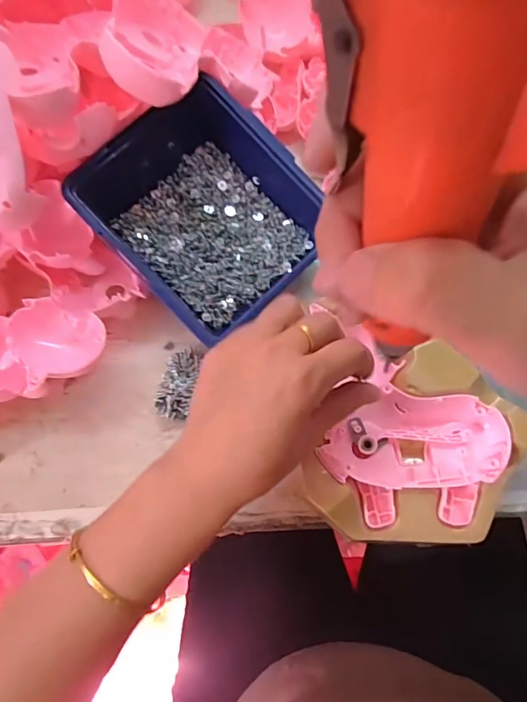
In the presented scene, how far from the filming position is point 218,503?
0.720ft

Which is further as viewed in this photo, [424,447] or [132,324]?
[132,324]

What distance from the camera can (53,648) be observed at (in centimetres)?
22.6

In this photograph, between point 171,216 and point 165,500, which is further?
point 171,216

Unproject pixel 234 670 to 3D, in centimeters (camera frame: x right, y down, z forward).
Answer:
(-3.1, 34.2, 46.0)

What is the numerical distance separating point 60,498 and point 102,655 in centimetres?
14.2

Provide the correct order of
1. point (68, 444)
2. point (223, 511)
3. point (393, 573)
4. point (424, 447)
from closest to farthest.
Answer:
point (223, 511), point (424, 447), point (68, 444), point (393, 573)

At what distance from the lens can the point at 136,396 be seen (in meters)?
0.373

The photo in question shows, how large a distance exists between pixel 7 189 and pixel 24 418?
17.6cm

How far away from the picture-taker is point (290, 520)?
340 millimetres

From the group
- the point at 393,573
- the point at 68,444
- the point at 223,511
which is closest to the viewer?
the point at 223,511

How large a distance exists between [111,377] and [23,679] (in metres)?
0.213

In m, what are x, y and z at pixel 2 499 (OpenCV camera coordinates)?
(-0.204, 0.117, 0.348)

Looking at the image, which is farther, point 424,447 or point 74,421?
point 74,421

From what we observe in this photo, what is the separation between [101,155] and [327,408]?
0.243m

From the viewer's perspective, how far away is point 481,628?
46.6 centimetres

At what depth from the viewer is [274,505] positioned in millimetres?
350

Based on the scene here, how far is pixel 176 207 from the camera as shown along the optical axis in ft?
1.256

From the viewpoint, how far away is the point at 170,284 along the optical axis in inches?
14.60

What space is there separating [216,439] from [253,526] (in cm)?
14.0

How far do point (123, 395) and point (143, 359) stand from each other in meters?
0.034

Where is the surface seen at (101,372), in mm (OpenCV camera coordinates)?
(-135, 19, 376)

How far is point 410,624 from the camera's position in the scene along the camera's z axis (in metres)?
0.484
